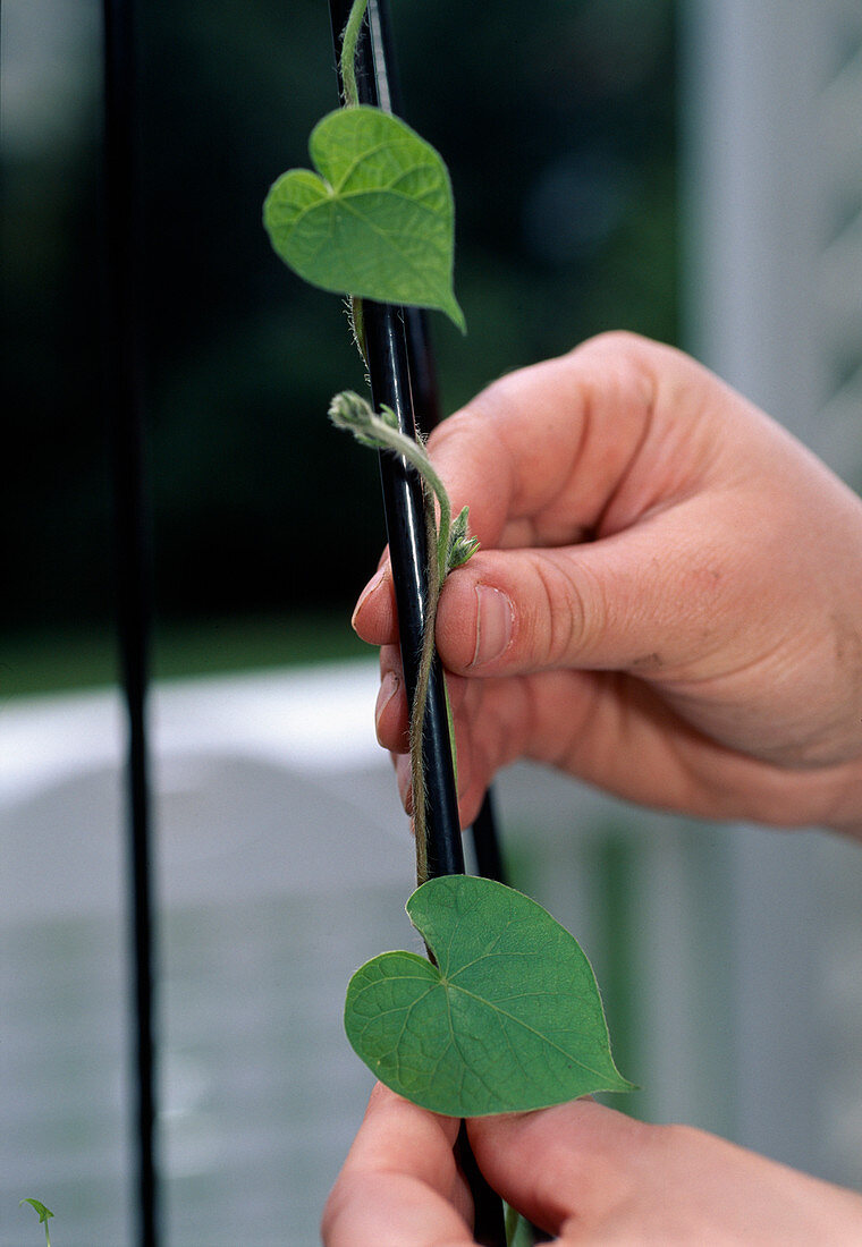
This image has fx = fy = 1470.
(1) From the camera, how far is the heart-shaped leaf at [482, 1008] in metres? Roughly is fine. Return JSON.
Solution: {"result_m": 0.23}
(2) Give me the width of the heart-shaped leaf at [482, 1008], please. In metres, please. Roughly is fine. Return JSON.
Solution: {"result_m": 0.04}
